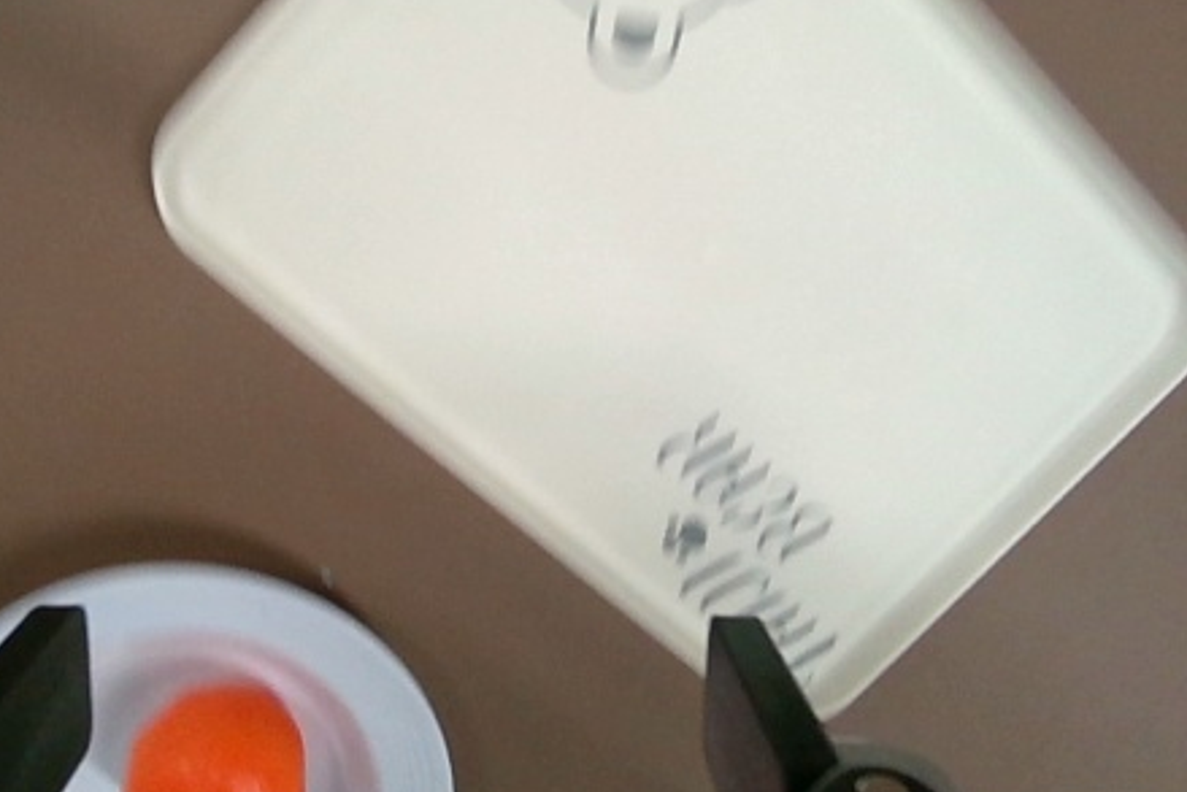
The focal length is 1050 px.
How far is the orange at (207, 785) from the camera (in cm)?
40.0
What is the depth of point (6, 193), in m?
0.388
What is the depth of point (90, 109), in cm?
38.4
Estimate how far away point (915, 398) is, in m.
0.436
